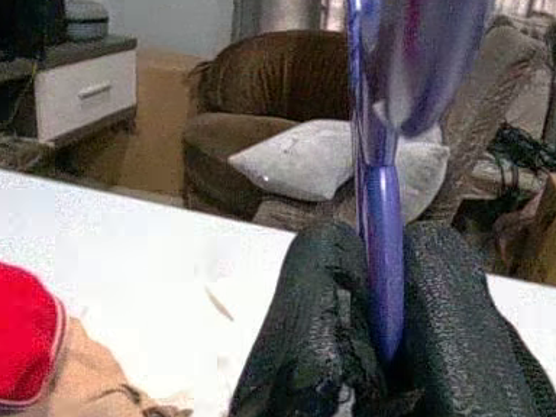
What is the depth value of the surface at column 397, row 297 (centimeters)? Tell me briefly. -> 7.0 centimeters or so.
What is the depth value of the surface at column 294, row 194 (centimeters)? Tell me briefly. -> 124.9 centimeters or so.
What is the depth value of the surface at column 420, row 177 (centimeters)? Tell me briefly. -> 115.1 centimeters or so.
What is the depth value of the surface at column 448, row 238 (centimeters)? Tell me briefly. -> 8.3 centimeters or so.
